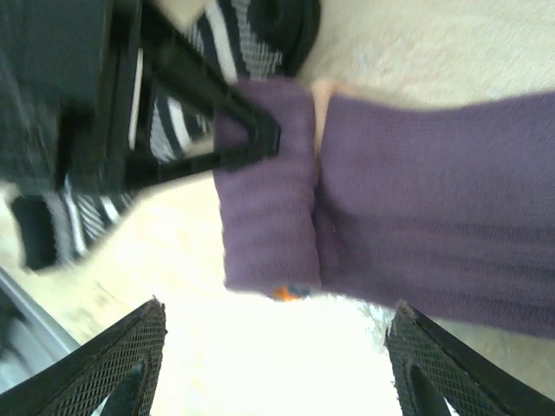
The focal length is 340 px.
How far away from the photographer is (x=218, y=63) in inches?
8.26

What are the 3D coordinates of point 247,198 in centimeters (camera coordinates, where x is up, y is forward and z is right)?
(0.3, 14.7, -1.2)

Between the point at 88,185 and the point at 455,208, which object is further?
the point at 455,208

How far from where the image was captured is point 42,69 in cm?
7.9

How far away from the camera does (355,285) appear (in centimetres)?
15.2

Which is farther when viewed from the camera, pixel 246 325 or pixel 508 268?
pixel 246 325

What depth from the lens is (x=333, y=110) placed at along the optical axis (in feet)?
0.524

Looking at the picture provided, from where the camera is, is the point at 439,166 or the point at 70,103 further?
the point at 439,166

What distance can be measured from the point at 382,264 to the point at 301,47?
114 millimetres

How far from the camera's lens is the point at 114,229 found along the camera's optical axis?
0.258m

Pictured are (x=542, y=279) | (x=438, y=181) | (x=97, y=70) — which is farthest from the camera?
(x=438, y=181)

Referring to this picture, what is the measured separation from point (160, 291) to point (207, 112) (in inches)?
5.11

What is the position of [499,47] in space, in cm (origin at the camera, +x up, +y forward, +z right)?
(6.4, 13.6, 9.0)

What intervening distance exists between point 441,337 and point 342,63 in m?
0.142

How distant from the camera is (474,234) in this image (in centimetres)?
12.7

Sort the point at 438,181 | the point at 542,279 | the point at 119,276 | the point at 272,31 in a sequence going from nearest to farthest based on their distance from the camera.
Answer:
the point at 542,279
the point at 438,181
the point at 272,31
the point at 119,276

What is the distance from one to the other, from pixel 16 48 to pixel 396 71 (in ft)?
0.468

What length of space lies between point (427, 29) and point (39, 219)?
1.015ft

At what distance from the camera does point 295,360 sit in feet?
0.535

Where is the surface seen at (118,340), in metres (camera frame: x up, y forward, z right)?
(-0.029, 0.073, -0.034)

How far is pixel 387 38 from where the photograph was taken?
162 mm

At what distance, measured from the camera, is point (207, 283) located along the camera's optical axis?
200mm
